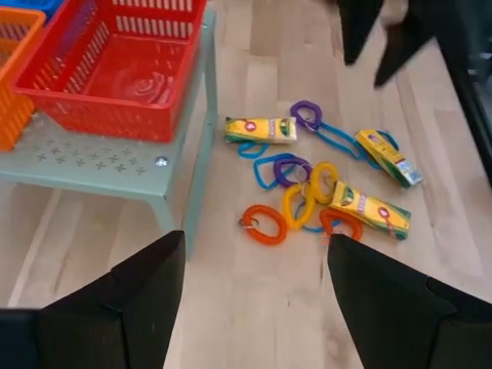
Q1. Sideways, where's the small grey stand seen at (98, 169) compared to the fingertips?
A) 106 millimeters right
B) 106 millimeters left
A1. B

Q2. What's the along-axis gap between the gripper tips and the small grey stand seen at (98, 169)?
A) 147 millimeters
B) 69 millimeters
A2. A

